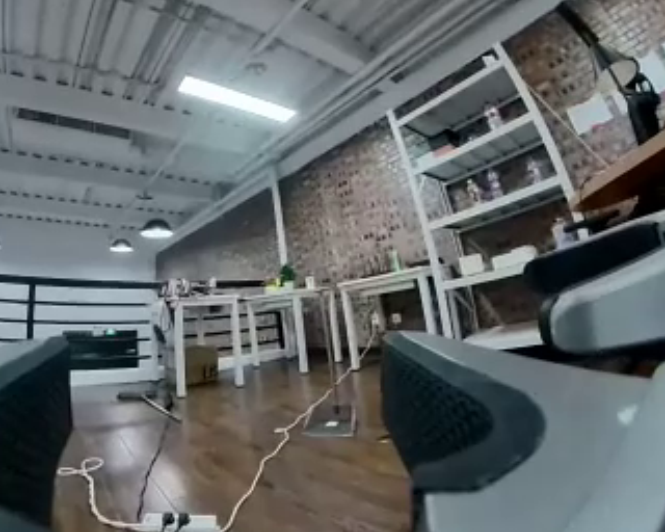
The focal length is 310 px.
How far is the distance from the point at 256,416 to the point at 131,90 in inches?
126.69

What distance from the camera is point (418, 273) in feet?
7.86

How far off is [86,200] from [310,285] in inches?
189.31

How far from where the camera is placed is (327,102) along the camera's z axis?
302.7cm

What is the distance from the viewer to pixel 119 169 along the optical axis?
3.90 m

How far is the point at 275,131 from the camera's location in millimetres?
3927

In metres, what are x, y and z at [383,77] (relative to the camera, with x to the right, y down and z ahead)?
(0.597, -1.807, 2.814)

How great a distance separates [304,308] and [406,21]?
340.6 centimetres

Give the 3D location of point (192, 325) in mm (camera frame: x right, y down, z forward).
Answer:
(-1464, 697, 3200)

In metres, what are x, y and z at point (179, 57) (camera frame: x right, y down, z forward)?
(-1.339, -1.924, 2.215)

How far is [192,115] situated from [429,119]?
8.592 ft

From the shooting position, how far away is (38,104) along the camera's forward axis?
1806mm

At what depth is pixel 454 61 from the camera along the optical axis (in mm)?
2605

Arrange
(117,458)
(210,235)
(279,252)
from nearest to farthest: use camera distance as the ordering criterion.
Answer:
(117,458), (279,252), (210,235)

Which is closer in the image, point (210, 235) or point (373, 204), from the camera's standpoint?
point (373, 204)

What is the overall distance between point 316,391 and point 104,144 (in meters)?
3.37

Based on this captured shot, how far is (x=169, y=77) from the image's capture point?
96.32 inches

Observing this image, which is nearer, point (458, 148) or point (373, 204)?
point (458, 148)

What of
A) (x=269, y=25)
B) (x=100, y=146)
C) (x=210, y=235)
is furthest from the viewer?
(x=210, y=235)

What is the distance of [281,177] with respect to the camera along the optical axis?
13.893 feet

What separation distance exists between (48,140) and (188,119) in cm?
169.4

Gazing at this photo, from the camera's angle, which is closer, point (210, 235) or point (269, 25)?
point (269, 25)

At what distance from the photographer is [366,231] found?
337.7 centimetres
